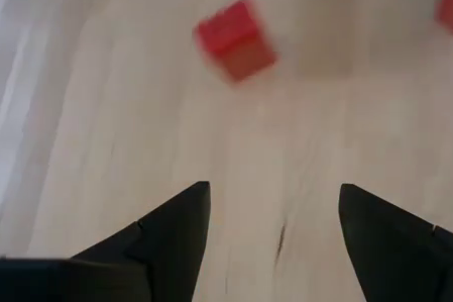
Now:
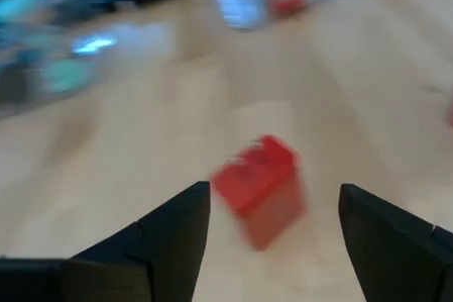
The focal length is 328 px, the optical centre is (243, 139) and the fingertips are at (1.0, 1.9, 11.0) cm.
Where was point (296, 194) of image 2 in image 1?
[263, 49]
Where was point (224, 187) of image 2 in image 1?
[204, 33]
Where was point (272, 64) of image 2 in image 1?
out of view
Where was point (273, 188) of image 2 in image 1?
[243, 41]
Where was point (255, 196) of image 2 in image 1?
[229, 44]
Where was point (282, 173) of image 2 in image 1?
[250, 31]
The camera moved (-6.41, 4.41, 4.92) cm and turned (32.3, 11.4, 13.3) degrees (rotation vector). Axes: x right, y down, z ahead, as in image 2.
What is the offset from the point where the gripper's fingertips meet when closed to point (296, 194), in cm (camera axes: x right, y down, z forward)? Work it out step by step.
In image 1: (263, 49)
Lens distortion: small
Without the rotation = (263, 49) rotated by (-32.3, -11.4, -13.3) degrees = (197, 244)
Disparity in x = 197 - 296 = -99 px
Pixels from centre = 197 - 243 = -46 px
Depth = (focal length * move right - pixels from centre * move ahead) / disparity = (328 * (-6.41) - (-46) * 4.92) / (-99) = (-2102.48 - (-226.32)) / (-99) = -1876.16 / (-99) = 19.0 cm
Right of the camera = (x - centre x) * depth / focal length = (296 - 243) * 19.0 / 328 = 3.1 cm
Down from the camera = (y - centre y) * depth / focal length = (194 - 139) * 19.0 / 328 = 3.2 cm
Offset = (right, down, depth) - fingertips = (3.1, 3.2, 19.0) - (1.0, 1.9, 11.0) = (2.1, 1.3, 8.0) cm
Between the fingers? no
